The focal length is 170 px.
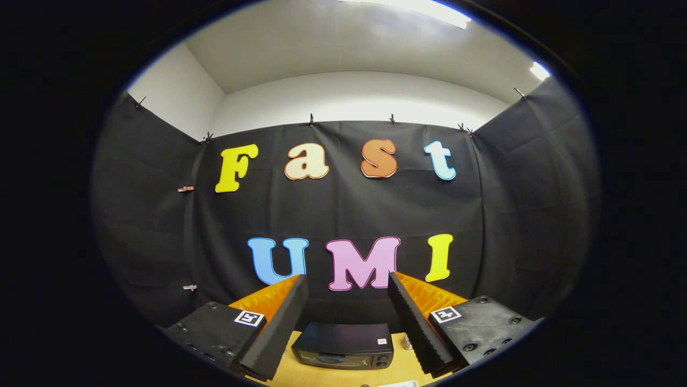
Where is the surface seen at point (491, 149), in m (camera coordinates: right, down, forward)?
(0.978, -0.365, 0.829)

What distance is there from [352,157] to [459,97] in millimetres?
1961

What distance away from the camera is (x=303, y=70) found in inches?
58.09

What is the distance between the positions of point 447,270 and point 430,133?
93.2cm

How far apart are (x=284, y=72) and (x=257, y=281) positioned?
2.384 meters

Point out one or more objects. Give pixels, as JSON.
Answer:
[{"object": "light wooden table", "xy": [343, 375]}, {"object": "black toaster oven", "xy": [343, 346]}]

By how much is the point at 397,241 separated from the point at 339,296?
1.346 feet

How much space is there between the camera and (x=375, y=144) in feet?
2.945

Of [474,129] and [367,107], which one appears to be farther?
[367,107]

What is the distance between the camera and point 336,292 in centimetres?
68.7

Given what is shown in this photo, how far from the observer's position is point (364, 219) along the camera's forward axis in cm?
78.5

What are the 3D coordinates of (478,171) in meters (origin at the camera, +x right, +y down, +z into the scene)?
(0.830, -0.183, 0.861)

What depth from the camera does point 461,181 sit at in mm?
849

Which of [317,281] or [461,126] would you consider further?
[461,126]

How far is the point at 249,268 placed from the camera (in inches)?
27.83

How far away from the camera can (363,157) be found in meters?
0.874

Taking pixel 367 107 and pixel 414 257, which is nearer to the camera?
pixel 414 257

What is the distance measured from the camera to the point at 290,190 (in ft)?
2.690
